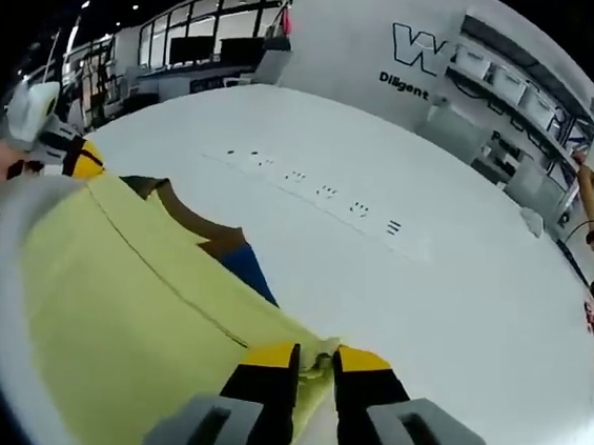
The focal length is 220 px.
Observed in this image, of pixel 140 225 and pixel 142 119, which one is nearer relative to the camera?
pixel 140 225

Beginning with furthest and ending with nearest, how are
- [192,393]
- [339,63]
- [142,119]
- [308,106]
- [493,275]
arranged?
[339,63], [308,106], [142,119], [493,275], [192,393]

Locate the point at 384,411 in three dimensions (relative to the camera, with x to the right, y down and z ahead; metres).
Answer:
(0.026, 0.058, 0.046)

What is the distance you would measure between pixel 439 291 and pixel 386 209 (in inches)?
4.48

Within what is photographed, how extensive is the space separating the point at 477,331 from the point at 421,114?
2338 millimetres

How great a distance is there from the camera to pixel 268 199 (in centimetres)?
22.2

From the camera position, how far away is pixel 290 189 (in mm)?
240

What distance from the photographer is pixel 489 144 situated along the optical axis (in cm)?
148.1

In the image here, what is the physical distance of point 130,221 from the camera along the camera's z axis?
0.523 ft

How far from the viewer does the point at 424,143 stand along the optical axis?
56.5cm

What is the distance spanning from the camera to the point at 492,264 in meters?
0.21

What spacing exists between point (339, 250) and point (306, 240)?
0.03 meters

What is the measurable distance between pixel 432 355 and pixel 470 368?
4.7 cm

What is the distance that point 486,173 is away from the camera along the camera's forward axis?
1.17m

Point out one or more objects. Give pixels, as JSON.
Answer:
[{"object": "garment", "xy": [120, 298]}]

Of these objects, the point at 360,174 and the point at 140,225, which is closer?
the point at 140,225

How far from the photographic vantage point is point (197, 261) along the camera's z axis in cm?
14.1

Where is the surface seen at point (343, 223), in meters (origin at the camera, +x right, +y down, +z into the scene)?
(0.045, 0.001, 0.213)
